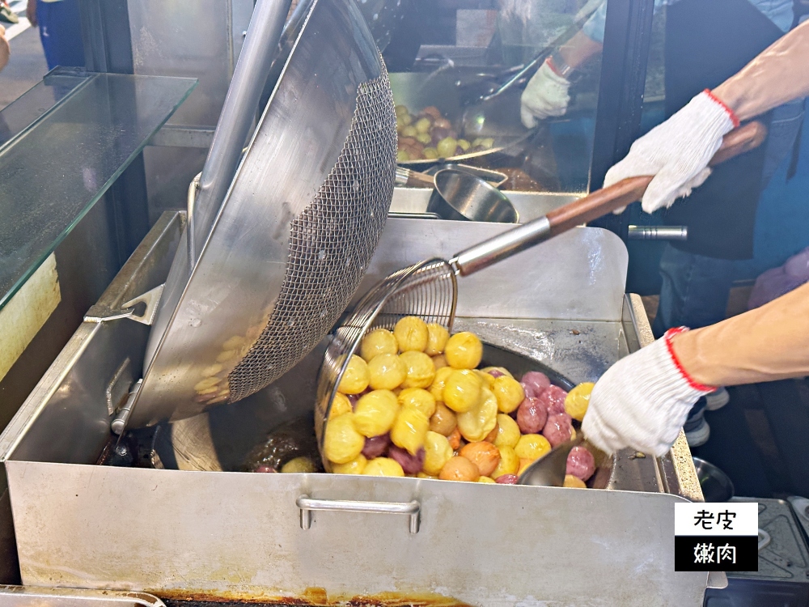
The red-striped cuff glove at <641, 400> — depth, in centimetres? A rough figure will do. Depth: 92 cm.
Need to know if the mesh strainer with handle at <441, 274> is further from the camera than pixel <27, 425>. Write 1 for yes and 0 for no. 1
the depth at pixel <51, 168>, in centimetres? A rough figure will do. The depth is 103 cm.
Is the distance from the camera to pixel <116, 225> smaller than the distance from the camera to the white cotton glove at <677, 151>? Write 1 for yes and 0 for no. 0
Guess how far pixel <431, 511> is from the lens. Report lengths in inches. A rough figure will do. 35 in from the camera.
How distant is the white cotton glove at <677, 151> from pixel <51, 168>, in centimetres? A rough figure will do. About 65 cm, straight-line.
